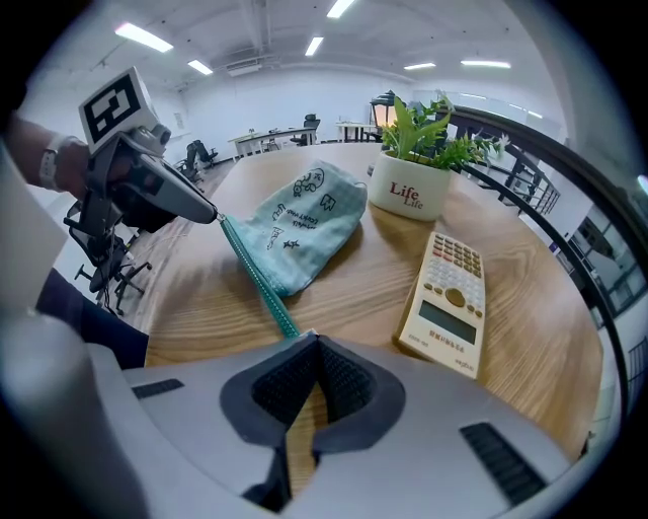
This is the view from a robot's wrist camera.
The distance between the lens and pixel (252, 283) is fourteen centimetres.
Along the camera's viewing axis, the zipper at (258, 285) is thirteen centimetres out.
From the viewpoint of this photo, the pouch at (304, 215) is seventeen centimetres away.
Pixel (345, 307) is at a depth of twelve centimetres.
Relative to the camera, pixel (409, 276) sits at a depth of fourteen centimetres.
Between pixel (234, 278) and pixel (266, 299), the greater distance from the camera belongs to pixel (234, 278).
